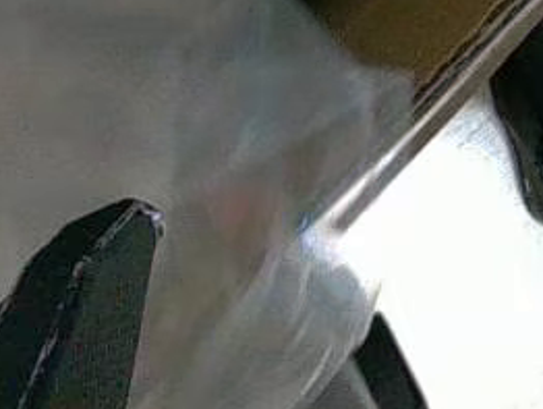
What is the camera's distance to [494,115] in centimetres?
60.9

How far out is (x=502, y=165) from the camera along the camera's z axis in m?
0.628

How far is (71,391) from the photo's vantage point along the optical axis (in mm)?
84

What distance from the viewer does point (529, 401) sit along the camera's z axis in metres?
0.678

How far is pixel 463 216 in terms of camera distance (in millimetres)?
632

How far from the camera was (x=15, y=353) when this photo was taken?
0.080 meters
